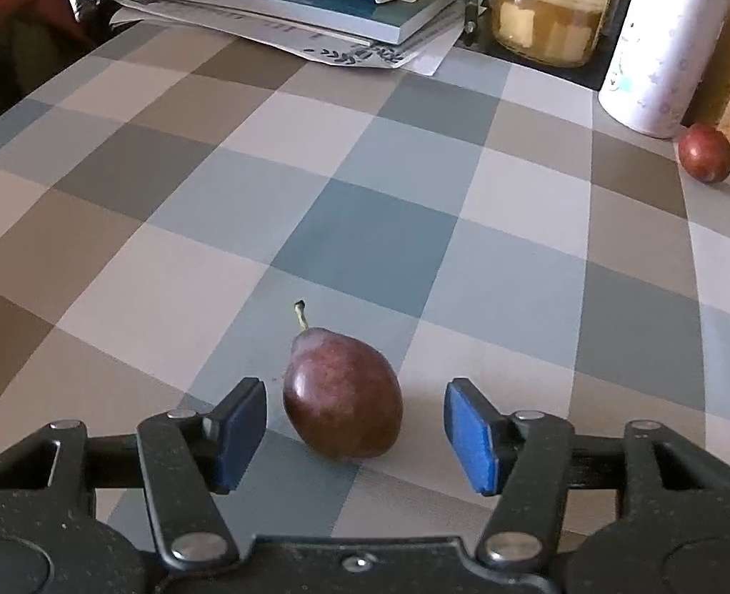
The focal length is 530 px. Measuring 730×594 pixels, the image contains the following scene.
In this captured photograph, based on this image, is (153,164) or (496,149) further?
(496,149)

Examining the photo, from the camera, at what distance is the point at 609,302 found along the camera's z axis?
0.709 feet

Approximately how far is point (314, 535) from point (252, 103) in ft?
0.771

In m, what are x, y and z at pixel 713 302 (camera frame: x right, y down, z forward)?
(0.171, 0.005, 0.222)

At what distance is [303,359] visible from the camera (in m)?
0.148

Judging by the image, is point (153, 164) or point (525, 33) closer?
point (153, 164)

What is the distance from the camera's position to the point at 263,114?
281mm

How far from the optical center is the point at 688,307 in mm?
218

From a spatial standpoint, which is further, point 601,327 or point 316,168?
point 316,168

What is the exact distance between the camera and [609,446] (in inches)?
3.65

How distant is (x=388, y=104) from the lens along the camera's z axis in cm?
29.7

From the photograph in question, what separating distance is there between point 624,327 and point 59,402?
0.223 m

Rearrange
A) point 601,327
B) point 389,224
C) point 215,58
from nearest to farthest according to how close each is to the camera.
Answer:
point 601,327, point 389,224, point 215,58

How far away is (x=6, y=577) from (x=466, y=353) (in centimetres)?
16.8

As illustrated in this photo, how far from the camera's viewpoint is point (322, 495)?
15.5 cm

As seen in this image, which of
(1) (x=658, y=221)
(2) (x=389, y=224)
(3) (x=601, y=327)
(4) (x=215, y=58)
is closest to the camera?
(3) (x=601, y=327)

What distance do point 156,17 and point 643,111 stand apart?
377 millimetres

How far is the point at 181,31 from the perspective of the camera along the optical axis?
1.147 ft

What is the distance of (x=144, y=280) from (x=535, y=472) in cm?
17.1

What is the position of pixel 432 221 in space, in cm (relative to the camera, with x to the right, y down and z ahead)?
(3.0, -3.4, 23.7)

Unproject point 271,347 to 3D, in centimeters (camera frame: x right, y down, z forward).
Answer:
(-3.3, 1.8, 18.8)

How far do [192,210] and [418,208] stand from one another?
10.3cm

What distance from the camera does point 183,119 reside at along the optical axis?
273 millimetres
